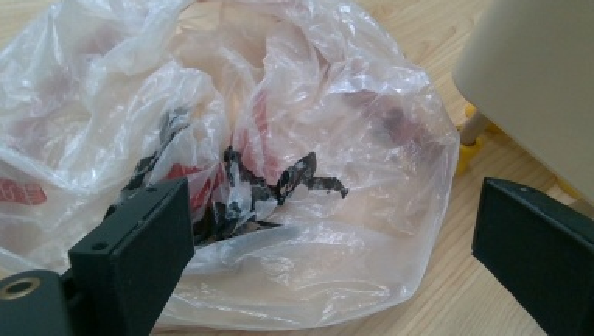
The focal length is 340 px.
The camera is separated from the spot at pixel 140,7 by 21.7 centimeters.
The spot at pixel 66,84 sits 19.1 centimeters from the camera.
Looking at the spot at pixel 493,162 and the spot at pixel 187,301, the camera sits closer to the spot at pixel 187,301.
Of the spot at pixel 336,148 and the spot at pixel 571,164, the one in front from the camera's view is the spot at pixel 571,164.
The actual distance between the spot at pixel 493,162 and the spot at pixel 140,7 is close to 27.8 centimeters.
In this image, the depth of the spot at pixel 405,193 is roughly 20.7 centimeters.
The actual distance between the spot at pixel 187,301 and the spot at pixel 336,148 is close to 12.7 centimeters.
